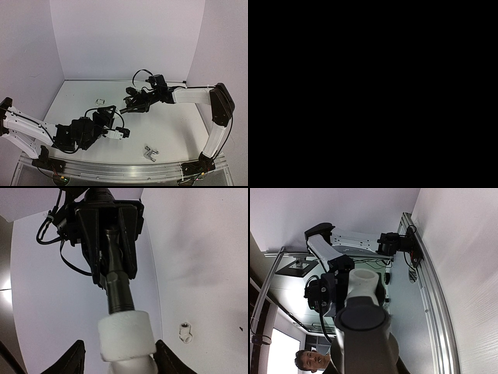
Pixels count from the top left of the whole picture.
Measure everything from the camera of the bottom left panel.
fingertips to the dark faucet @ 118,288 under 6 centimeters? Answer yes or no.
Yes.
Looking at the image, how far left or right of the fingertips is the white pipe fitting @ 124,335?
0.2 centimeters right to line up with the white pipe fitting @ 124,335.
